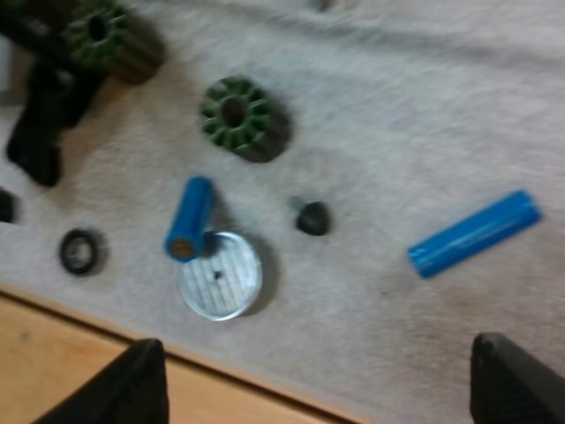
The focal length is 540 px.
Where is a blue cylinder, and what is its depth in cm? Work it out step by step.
Pixel: (513, 214)
Edge pixels: (414, 266), (534, 202)
Apparent size = sqrt((534 - 414)^2 + (266 - 202)^2) = 136 px
Actual size: about 6.2 cm
Depth = focal length * actual size / apparent size = 540 * 6.2 / 136 = 24.6 cm
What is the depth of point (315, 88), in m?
0.30
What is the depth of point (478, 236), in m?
0.26
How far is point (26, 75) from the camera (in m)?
0.34
